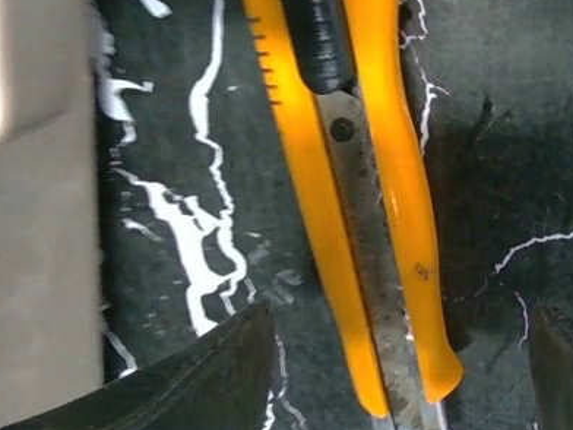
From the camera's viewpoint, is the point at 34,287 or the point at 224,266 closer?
the point at 224,266

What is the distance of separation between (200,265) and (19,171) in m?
0.06

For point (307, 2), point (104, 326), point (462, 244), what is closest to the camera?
point (307, 2)

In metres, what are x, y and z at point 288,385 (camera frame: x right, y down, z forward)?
(0.001, 0.051, 0.190)

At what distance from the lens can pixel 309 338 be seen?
0.18 meters

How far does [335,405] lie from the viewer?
0.611ft

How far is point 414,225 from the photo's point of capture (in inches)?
5.46

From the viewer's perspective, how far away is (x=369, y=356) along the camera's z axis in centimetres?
15.6

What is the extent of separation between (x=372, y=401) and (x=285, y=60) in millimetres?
87

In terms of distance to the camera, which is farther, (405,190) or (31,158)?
(31,158)

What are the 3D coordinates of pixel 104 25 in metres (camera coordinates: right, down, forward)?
(-0.044, -0.047, 0.168)

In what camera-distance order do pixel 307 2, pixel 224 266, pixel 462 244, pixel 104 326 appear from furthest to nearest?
pixel 104 326
pixel 224 266
pixel 462 244
pixel 307 2

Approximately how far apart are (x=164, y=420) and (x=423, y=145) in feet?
0.29

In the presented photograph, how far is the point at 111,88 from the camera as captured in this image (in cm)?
17.5

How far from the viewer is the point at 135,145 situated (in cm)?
17.9

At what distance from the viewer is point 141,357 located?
0.690ft

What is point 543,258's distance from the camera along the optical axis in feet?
0.47

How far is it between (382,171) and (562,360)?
54mm

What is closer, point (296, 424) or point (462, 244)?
point (462, 244)

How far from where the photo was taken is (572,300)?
144mm

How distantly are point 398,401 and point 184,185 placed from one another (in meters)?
0.08

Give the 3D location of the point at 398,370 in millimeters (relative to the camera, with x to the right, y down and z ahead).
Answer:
(28, 39, 156)

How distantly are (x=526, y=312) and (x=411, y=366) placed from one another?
0.03 m
